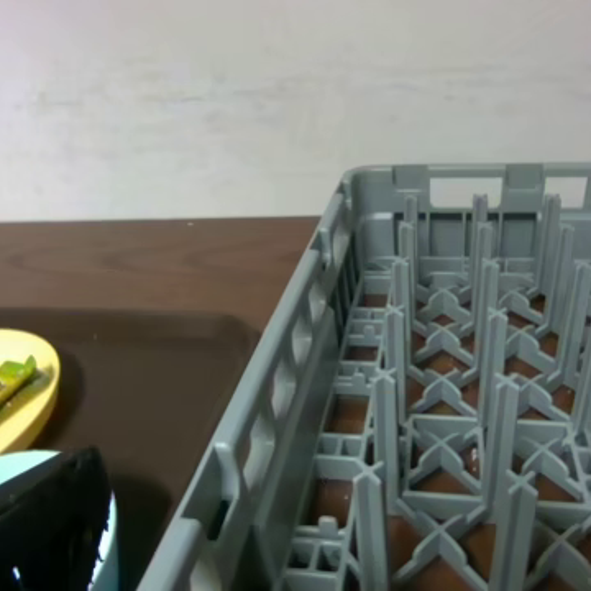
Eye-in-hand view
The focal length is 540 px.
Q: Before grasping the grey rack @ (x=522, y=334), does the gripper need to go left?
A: No
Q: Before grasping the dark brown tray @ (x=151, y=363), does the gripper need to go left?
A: Yes
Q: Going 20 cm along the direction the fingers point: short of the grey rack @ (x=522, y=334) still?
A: Yes
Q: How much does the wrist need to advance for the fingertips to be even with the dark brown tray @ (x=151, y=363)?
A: Approximately 26.5 cm
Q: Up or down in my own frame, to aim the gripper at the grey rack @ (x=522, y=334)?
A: Down
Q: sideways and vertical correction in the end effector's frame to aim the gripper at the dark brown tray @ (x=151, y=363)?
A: 15.6 cm left and 14.1 cm down
